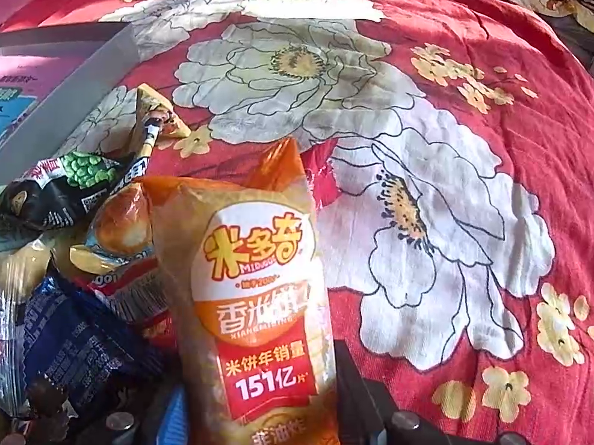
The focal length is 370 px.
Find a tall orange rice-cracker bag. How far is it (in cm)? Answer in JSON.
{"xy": [239, 261], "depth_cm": 8.7}
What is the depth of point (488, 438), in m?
0.10
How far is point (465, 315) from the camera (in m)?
0.14
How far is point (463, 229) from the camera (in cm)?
15.1
